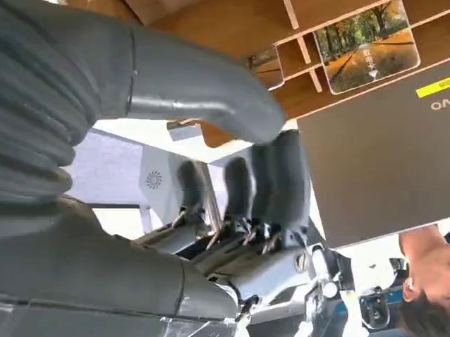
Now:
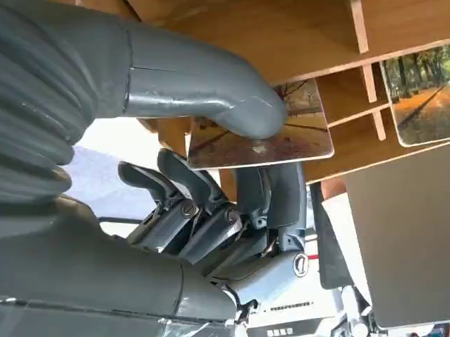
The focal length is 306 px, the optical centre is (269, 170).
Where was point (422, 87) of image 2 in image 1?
[343, 52]
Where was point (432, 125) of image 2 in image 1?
[350, 78]
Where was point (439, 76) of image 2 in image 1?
[353, 43]
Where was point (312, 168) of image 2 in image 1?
hidden
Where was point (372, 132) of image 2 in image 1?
[312, 88]
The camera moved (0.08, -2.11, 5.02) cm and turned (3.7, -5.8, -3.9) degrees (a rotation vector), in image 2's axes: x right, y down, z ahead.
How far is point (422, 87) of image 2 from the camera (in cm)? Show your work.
In image 1: (343, 52)
Lens distortion: small
Corrected for the turn = (343, 52) rotated by (-3.7, 5.8, 3.9) degrees = (382, 77)
Disparity in x = 382 - 422 = -40 px
Pixels from centre = 382 - 269 = 113 px
Depth = (focal length * move right - pixels from centre * move ahead) / disparity = (306 * 0.08 - 113 * 5.02) / (-40) = (24.48 - 567.26) / (-40) = -542.78 / (-40) = 13.6 cm
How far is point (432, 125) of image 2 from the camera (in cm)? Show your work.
In image 1: (350, 78)
Lens distortion: small
Corrected for the turn = (350, 78) rotated by (-3.7, 5.8, 3.9) degrees = (388, 103)
Disparity in x = 388 - 432 = -44 px
Pixels from centre = 388 - 269 = 119 px
Depth = (focal length * move right - pixels from centre * move ahead) / disparity = (306 * 0.08 - 119 * 5.02) / (-44) = (24.48 - 597.38) / (-44) = -572.9 / (-44) = 13.0 cm
